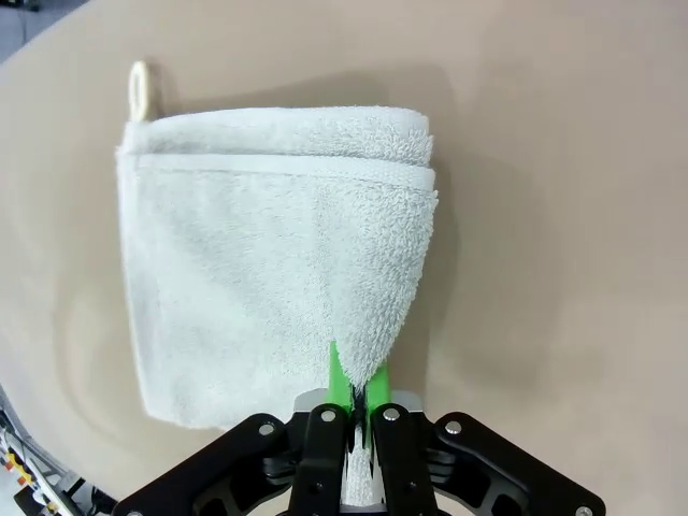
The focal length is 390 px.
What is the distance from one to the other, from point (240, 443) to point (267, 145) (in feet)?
0.336

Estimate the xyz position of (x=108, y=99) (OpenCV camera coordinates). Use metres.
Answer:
(-0.146, -0.103, 0.194)

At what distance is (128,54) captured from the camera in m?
0.178

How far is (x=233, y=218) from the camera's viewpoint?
152mm

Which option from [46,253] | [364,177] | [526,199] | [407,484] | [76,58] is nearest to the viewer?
[407,484]

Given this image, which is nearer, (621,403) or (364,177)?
(364,177)

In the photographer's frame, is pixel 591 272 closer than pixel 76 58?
Yes

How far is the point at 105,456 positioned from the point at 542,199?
53.7 cm

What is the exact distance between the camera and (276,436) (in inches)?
3.80

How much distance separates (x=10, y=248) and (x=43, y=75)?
0.202m

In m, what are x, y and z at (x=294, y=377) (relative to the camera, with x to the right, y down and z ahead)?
(-0.023, 0.050, 0.170)

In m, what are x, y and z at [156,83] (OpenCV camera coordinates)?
(-0.104, -0.100, 0.180)

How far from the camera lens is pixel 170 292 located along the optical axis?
0.180 m

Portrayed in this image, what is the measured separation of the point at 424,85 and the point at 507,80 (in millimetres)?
34

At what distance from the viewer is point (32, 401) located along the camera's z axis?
444 mm

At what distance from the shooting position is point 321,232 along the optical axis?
0.137 meters

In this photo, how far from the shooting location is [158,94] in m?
0.182

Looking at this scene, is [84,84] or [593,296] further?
[84,84]

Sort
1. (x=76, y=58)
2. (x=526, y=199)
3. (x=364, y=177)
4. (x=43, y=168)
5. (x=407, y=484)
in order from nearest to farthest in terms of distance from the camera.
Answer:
(x=407, y=484) → (x=364, y=177) → (x=526, y=199) → (x=76, y=58) → (x=43, y=168)

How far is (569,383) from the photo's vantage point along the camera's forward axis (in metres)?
0.172

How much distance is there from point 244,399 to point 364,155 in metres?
0.134

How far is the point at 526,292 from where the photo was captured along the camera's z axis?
16.4 centimetres

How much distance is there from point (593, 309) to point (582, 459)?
107mm
